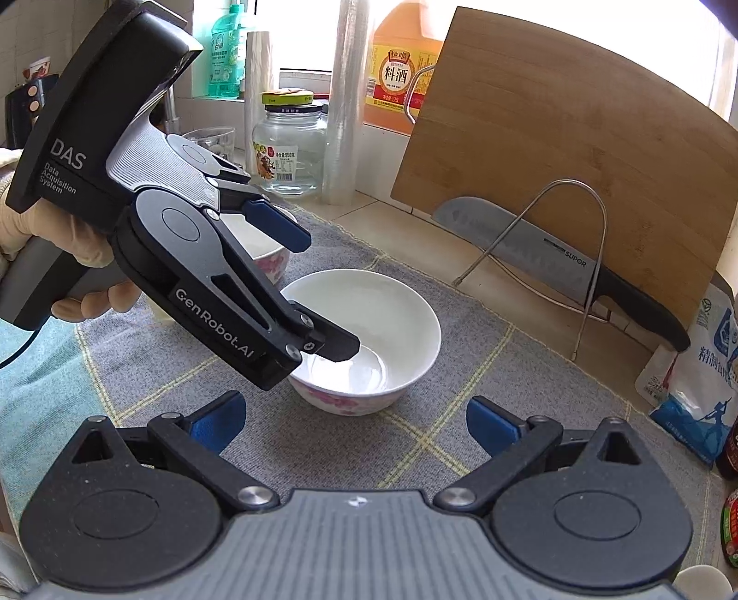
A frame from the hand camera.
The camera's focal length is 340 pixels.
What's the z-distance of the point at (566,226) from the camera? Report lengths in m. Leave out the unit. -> 0.266
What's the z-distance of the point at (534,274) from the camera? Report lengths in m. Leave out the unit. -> 0.298
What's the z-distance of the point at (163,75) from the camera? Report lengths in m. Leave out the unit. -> 0.072
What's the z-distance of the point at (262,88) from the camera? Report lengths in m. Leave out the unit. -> 0.424
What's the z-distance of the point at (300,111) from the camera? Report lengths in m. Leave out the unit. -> 0.390
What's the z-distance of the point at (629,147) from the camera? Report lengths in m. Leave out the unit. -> 0.213
